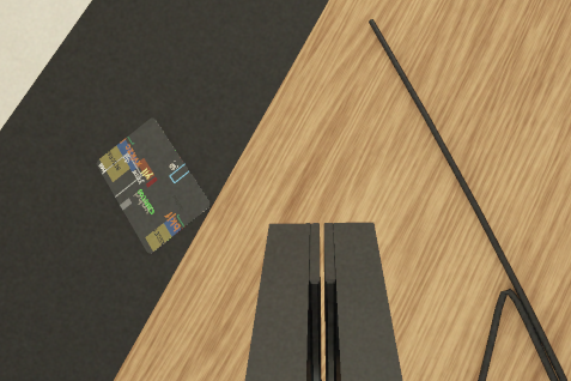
Prompt: How far forward, along the gripper's axis, is the card at (152, 185) from the tips of the jaws?
Response: 0.270 metres

Prompt: How far forward, along the gripper's axis, is pixel (421, 122) from the tips of the jaws?
Response: 0.253 metres

Prompt: Is pixel (421, 122) right of the gripper or left of it?
Response: right

Prompt: Which side of the fingers is the card at (152, 185) on, and how far over?
Response: 0.117 metres left

